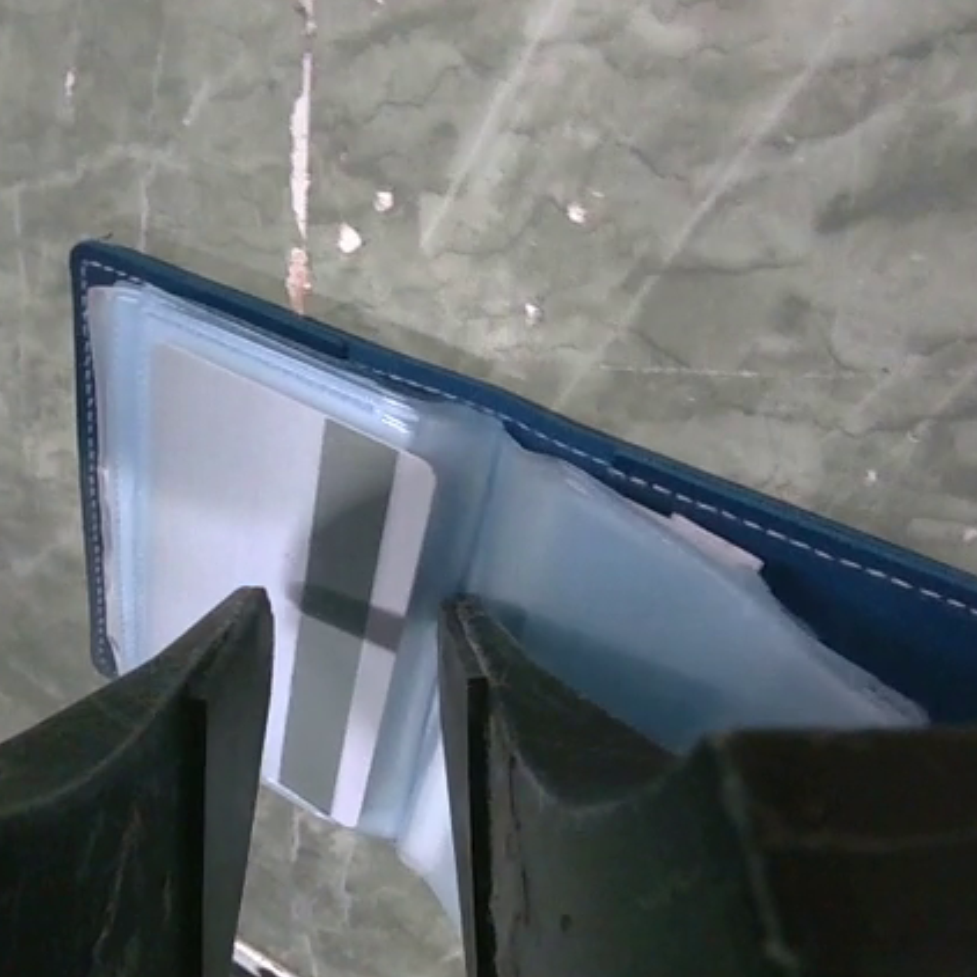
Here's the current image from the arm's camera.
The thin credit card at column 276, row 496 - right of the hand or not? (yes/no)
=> No.
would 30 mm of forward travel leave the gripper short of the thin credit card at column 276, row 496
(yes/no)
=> No.
